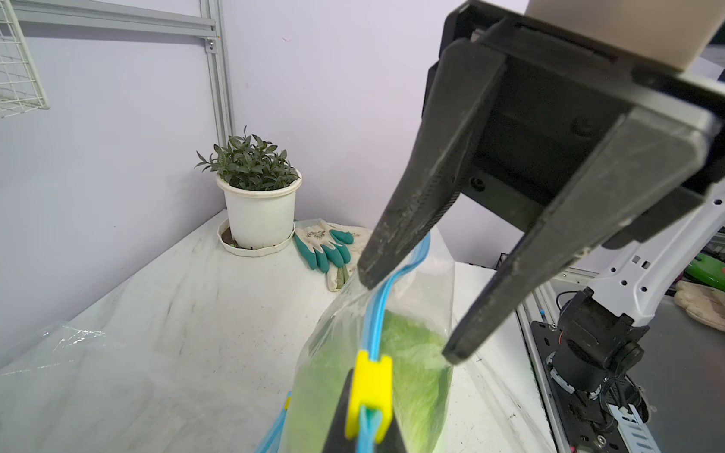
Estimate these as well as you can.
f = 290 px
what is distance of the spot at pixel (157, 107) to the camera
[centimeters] 54.6cm.
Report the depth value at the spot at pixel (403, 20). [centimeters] 55.4cm.
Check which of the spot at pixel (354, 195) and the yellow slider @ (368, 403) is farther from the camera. The spot at pixel (354, 195).
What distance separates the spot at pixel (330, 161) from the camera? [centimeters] 71.4cm.
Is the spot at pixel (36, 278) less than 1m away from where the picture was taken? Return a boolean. True
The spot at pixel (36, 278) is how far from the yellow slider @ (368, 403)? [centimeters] 57.5cm.
